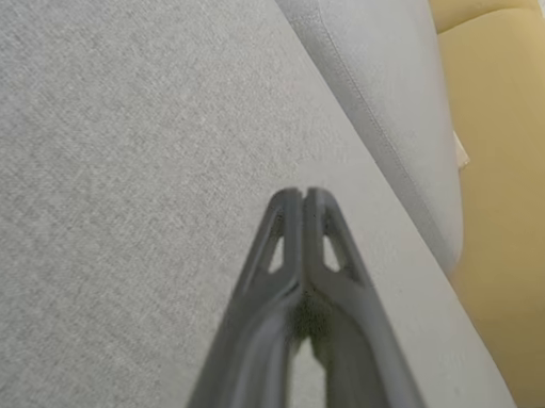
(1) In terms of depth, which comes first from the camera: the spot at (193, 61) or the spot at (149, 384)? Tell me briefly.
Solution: The spot at (149, 384) sits closer.
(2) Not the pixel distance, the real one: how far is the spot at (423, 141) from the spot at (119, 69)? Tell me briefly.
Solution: Roughly 66.1cm in a straight line.
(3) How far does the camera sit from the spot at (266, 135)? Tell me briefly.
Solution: Depth: 29.2cm.
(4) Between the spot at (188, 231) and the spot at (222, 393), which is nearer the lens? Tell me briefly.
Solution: The spot at (222, 393) sits closer.
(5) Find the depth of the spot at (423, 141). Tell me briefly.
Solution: Looks like 79.7cm.
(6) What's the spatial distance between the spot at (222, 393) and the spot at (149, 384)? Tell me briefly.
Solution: They're about 12.9cm apart.
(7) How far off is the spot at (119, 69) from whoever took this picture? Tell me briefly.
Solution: Its depth is about 20.8cm.
